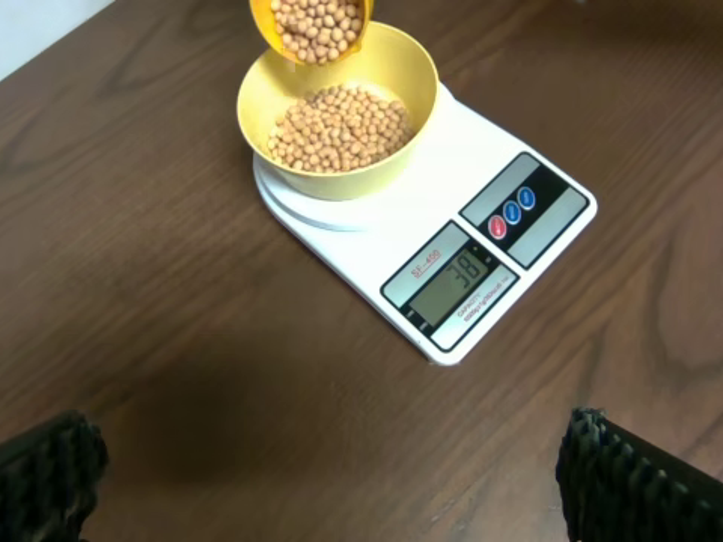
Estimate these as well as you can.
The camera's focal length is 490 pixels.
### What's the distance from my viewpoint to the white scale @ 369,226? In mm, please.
308 mm

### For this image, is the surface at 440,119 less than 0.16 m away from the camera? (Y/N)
N

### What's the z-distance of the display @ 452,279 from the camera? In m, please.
0.299 m

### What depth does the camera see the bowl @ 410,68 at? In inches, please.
12.0 in

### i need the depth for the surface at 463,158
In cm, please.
33.1 cm

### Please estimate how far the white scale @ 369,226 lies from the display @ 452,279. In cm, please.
6.0 cm

